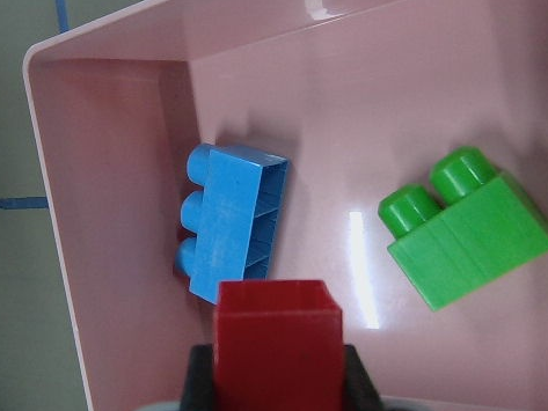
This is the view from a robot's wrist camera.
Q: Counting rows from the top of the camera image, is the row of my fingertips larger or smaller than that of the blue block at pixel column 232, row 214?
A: larger
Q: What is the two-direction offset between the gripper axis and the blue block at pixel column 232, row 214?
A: left 0.013 m, up 0.021 m
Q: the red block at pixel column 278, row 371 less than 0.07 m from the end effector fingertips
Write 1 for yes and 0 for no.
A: 1
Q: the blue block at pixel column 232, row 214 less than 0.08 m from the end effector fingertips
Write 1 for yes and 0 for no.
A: 0
